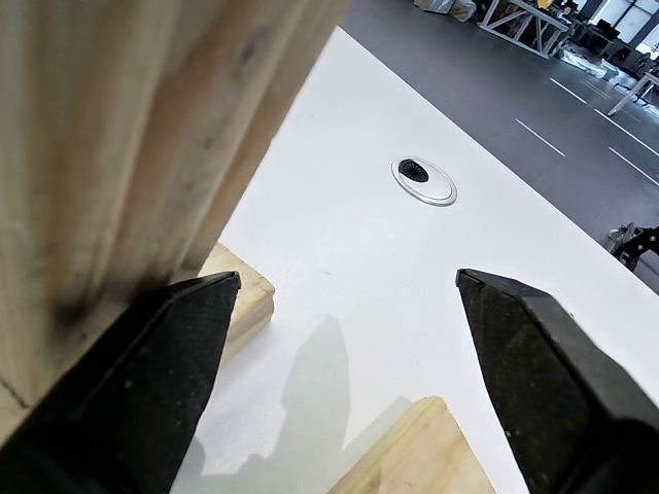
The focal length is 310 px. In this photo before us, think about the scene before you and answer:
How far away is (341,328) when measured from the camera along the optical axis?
0.507ft

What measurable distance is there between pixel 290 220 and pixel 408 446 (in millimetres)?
130

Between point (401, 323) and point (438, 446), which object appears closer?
point (438, 446)

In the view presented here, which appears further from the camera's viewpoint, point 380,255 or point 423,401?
point 380,255

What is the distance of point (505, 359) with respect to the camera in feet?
0.24

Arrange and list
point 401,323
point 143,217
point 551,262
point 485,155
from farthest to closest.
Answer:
point 485,155
point 551,262
point 401,323
point 143,217

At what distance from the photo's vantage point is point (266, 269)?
161 mm

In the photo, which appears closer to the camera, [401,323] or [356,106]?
[401,323]

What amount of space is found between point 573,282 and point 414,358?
0.572ft

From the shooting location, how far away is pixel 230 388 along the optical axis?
0.12 meters

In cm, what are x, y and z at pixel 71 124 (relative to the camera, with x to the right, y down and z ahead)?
(-3.6, -1.8, 4.1)

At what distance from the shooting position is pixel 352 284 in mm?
174

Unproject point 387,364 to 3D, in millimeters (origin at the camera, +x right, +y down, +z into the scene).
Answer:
(22, 50, 151)

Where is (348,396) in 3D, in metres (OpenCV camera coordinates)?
(0.003, 0.059, 0.136)

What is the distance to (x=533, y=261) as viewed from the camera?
0.815 feet

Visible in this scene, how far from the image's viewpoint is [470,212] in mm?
262

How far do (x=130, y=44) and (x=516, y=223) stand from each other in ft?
0.97

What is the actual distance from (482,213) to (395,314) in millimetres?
148

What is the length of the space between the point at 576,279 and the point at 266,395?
0.26m

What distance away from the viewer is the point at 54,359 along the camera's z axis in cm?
6.8

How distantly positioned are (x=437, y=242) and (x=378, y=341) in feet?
0.32

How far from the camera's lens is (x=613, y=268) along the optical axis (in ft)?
0.93

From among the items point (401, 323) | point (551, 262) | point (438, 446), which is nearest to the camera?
point (438, 446)
